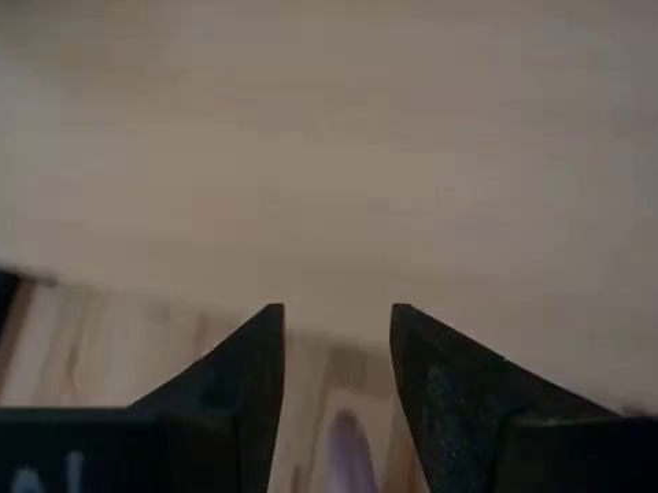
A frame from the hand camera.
[request] depth check: the point at (621,389) vs the point at (281,422), which is farther
[reply] the point at (281,422)
[request] For my depth test, please say which of the point at (233,381) and the point at (204,107) is the farther object.
[reply] the point at (204,107)
[request] distance camera the point at (405,393)
A rough figure will do. Spell it out.
[reply] ten centimetres
[request] Tell me the distance from the viewpoint to the point at (255,191). A rough figure will do. Spell it out.
[reply] fifteen centimetres
[request] Camera distance of the point at (492,440)? A rough figure will do. Spell it out.
[reply] six centimetres
